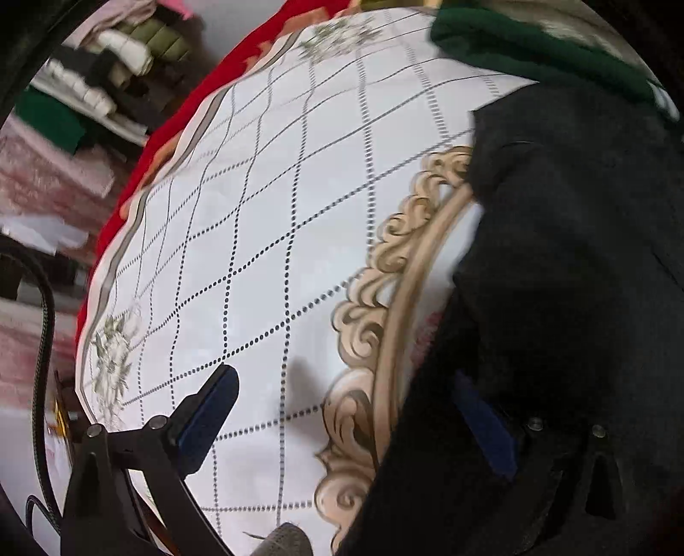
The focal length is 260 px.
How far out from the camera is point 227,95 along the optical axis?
270 mm

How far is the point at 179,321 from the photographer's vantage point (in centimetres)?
20.6

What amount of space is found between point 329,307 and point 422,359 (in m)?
0.064

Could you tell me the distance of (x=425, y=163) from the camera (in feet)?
0.532

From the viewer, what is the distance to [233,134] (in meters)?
0.255

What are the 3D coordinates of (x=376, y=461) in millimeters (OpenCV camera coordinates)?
(17, 99, 125)

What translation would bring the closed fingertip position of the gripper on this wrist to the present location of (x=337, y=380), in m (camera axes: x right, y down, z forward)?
(-0.005, 0.019, 0.017)

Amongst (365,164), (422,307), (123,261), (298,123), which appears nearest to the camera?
(422,307)

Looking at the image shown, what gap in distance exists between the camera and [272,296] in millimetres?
178

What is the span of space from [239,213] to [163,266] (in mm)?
114

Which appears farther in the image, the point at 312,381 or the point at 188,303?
the point at 188,303

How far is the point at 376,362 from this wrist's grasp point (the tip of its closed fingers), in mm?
23

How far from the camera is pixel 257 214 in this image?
20.2 cm

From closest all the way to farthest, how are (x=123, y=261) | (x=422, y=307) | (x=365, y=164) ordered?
1. (x=422, y=307)
2. (x=365, y=164)
3. (x=123, y=261)

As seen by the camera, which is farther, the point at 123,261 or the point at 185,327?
the point at 123,261

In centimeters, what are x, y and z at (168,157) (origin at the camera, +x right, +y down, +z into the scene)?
(-26.8, -19.9, 28.8)

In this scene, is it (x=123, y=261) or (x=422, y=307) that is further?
(x=123, y=261)

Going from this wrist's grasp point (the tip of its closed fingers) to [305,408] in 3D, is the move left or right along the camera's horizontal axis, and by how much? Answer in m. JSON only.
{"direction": "left", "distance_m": 0.025}

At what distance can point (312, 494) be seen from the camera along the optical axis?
0.132m

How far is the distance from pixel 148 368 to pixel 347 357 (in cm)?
22.3

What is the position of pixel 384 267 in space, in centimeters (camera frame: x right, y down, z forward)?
(2.3, -1.3, 15.5)

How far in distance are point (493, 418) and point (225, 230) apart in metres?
0.233

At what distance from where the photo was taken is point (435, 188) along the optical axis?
0.510 feet

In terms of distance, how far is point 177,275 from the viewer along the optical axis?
221 mm

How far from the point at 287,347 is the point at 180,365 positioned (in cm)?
12.0

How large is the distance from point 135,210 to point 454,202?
38.9 cm

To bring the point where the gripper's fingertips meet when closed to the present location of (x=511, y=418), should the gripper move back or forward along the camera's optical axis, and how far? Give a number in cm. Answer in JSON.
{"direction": "back", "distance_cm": 6.5}
